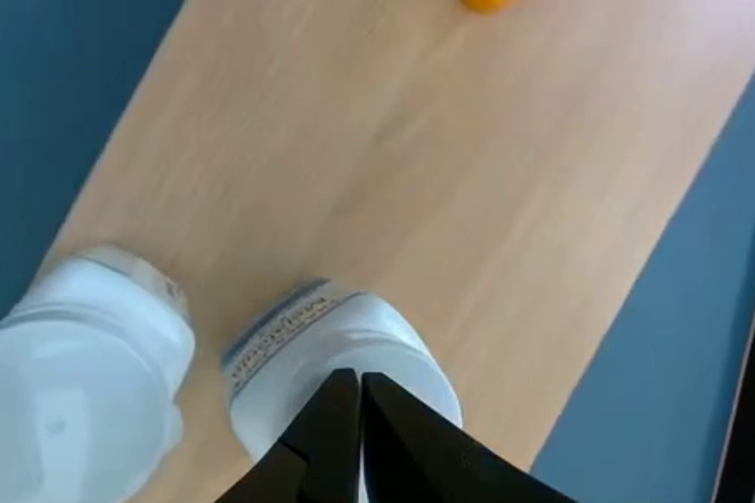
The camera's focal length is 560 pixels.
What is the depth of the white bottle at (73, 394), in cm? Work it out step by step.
Actual size ≈ 3.4 cm
Edges: (1, 323), (150, 471)
Size in pixels = √((150 − 1)² + (471 − 323)²) = 210 px
Distance from the camera = focal length × actual size ÷ size in pixels = 560 × 3.4 ÷ 210 = 9.1 cm
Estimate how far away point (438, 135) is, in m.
0.190
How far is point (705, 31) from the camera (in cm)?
21.1
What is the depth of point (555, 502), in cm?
6.2
